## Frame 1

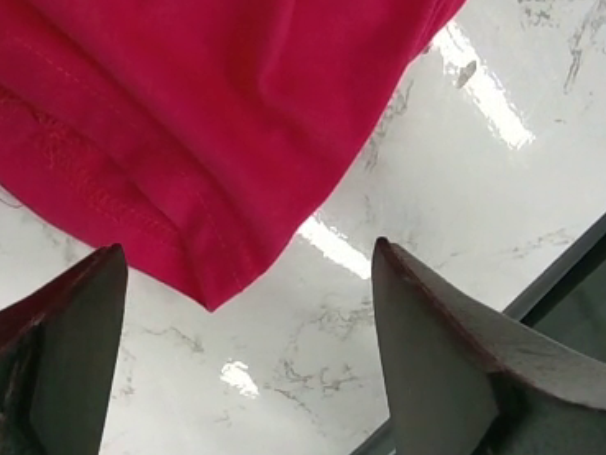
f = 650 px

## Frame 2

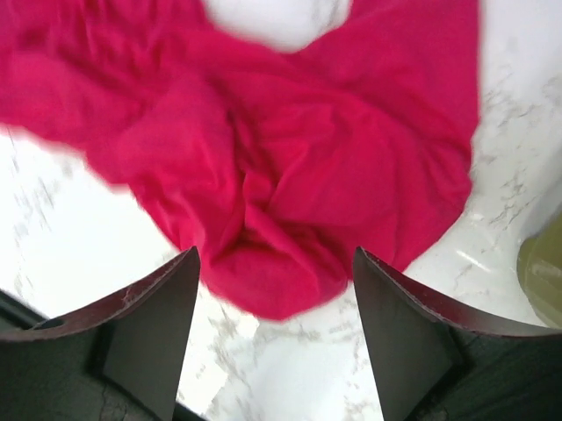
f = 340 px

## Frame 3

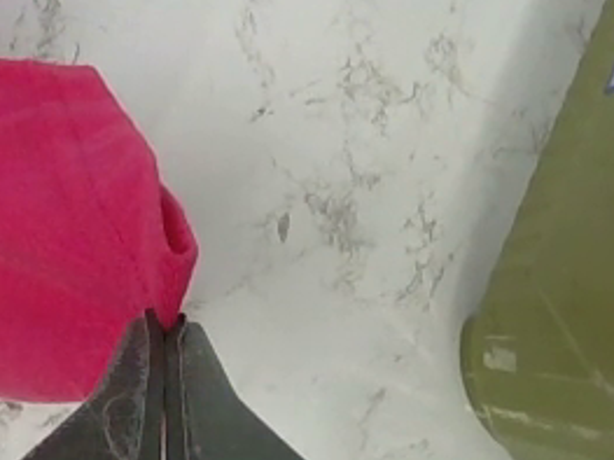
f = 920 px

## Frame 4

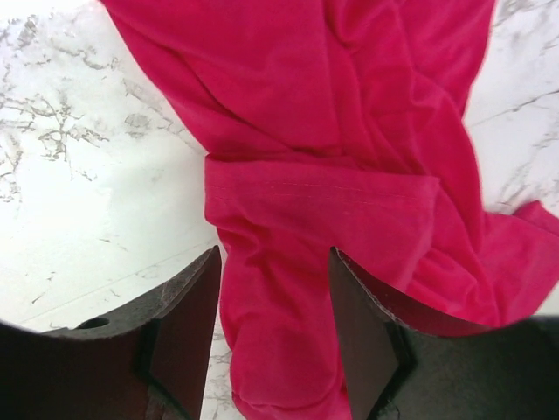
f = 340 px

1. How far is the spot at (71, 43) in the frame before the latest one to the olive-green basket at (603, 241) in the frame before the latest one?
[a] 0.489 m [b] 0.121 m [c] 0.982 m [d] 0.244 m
d
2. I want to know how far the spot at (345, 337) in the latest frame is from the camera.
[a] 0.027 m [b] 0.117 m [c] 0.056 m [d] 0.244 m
b
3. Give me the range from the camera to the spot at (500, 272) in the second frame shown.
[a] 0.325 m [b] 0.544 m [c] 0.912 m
a
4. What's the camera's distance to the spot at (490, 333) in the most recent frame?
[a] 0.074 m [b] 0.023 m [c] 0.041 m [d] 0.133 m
c
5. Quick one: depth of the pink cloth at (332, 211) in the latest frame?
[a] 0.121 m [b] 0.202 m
b
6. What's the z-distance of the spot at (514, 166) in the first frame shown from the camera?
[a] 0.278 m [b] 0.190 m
a
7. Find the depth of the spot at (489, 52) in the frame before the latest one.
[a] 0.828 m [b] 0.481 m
b
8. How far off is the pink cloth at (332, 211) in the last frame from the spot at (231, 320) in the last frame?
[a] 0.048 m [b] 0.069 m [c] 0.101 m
c
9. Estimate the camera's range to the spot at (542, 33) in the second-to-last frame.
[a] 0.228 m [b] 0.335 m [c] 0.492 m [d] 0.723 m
c
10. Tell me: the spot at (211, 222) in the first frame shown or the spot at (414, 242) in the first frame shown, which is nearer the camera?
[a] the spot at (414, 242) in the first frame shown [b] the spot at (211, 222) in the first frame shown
b
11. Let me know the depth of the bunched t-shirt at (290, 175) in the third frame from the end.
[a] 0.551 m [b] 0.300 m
b
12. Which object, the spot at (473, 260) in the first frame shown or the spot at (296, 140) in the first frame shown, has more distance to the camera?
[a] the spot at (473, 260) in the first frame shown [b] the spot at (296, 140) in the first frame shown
a
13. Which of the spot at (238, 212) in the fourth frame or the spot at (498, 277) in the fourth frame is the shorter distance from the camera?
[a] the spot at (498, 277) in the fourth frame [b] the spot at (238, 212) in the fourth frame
b
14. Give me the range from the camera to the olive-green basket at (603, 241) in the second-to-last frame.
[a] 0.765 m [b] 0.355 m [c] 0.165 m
b
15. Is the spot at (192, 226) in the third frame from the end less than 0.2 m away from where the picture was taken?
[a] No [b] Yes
a
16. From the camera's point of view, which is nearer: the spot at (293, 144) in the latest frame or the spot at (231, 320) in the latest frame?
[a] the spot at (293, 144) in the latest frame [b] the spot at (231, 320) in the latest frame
a
